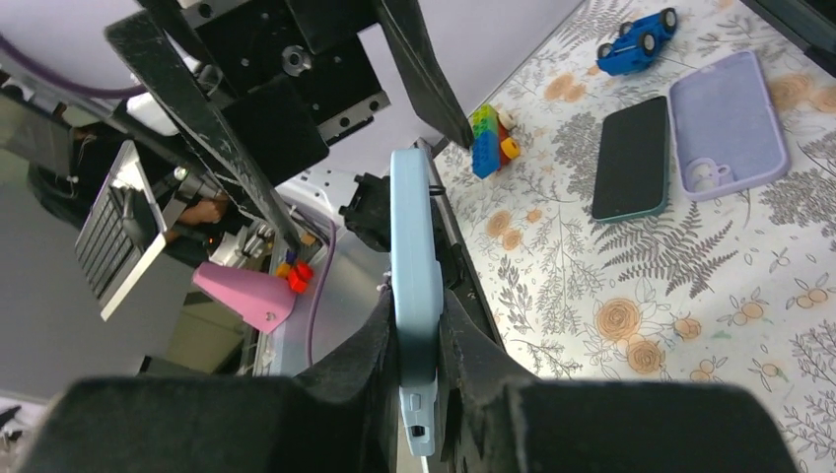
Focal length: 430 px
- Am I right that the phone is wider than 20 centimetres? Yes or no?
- No.
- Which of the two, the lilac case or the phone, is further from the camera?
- That's the phone.
